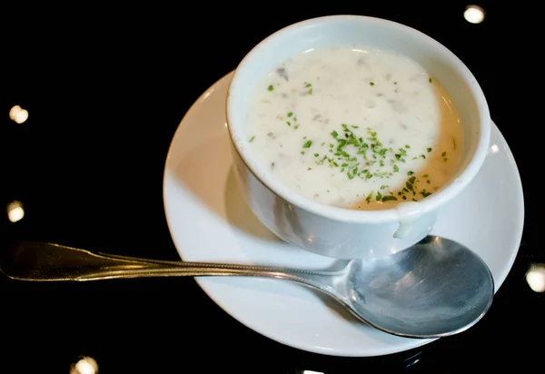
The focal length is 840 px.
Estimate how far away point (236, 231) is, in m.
0.342
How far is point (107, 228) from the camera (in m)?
0.363
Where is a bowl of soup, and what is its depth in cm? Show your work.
Position in the image: (353, 134)
Edge pixels: (230, 132), (490, 132)
Size in pixels = 490 - 230 = 260 px
Real size ≈ 10.2 cm
Distance = focal length × real size / size in pixels = 840 × 10.2 / 260 = 33.0 cm
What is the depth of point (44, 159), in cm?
38.6
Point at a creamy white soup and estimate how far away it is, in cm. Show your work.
Position in the image: (355, 127)
Edge pixels: (248, 111), (460, 147)
Size in pixels = √((460 - 248)² + (147 - 111)²) = 215 px
Real size ≈ 8.5 cm
Distance = focal length × real size / size in pixels = 840 × 8.5 / 215 = 33.2 cm
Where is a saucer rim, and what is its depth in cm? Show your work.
Position in the image: (329, 351)
Edge pixels: (165, 207), (509, 272)
Size in pixels = √((509 - 165)² + (272 - 207)²) = 350 px
Real size ≈ 13.5 cm
Distance = focal length × real size / size in pixels = 840 × 13.5 / 350 = 32.4 cm
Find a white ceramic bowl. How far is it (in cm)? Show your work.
Position in the image: (342, 221)
Edge pixels: (288, 241), (422, 34)
Size in pixels = √((422 - 288)² + (241 - 34)²) = 247 px
Real size ≈ 9.2 cm
Distance = focal length × real size / size in pixels = 840 × 9.2 / 247 = 31.3 cm
